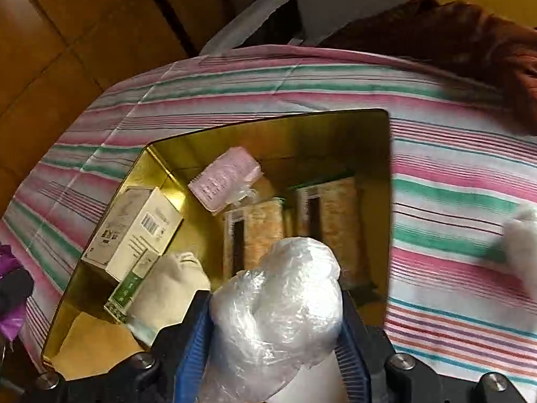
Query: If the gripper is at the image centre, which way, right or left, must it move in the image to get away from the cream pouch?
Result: right
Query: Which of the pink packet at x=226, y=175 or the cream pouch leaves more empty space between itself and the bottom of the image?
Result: the pink packet
